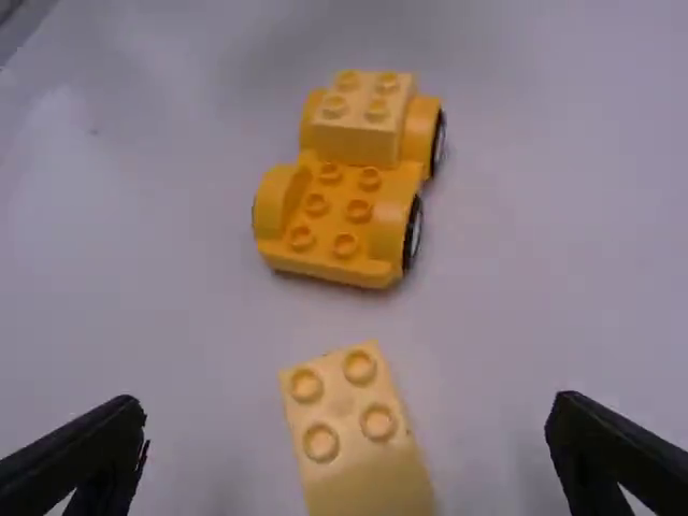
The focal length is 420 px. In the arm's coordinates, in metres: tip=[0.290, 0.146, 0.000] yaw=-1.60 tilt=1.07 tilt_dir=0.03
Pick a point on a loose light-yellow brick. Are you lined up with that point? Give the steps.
Loose light-yellow brick: at (349, 420)
Going straight down, the gripper lands at: (356, 437)
Gap right in the image ~ -0.002 m
Gap up in the image ~ 0.004 m
Image right, in the arm's axes = (cos(yaw), sin(yaw)) = (cos(-1.60), sin(-1.60)) = (-0.029, -1.000)
Image up, in the arm's axes = (-sin(yaw), cos(yaw)) = (1.000, -0.029)
Move = gap right * image right + gap up * image up = -0.002 * (-0.029, -1.000) + 0.004 * (1.000, -0.029) = (0.004, 0.002) m
New position = tip + move = (0.290, 0.146) + (0.004, 0.002) = (0.294, 0.148) m
Length of the move = sqrt(0.004**2 + 0.002**2) = 0.004 m
Lined up (within 0.02 m)? 0.004 < 0.02, so yes
